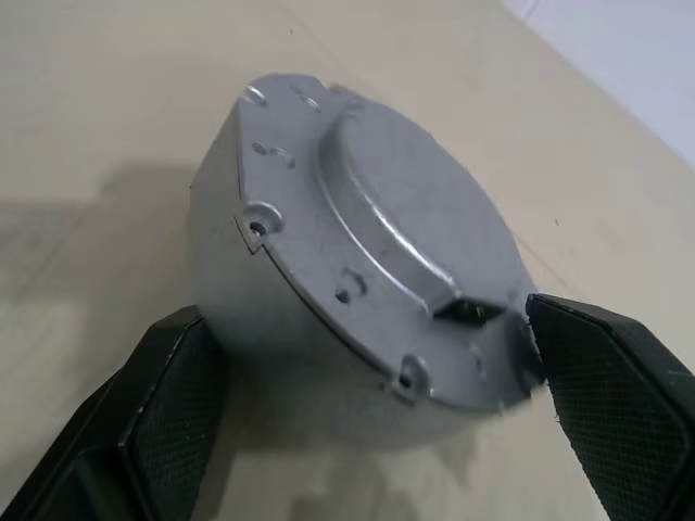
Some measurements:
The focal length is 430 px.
Query: Would a ruler show the scuffed grey motor housing at (358, 270) as wider than 10 centimetres?
[A] No [B] Yes
Result: A
Query: What depth does the camera see the scuffed grey motor housing at (358, 270) at?
[A] 16.0 centimetres [B] 7.4 centimetres [C] 1.6 centimetres [D] 3.4 centimetres
Result: B
Query: What's the distance from my viewpoint to the lid at (377, 227)?
[A] 7.8 centimetres [B] 5.4 centimetres [C] 16.7 centimetres [D] 11.4 centimetres
Result: A
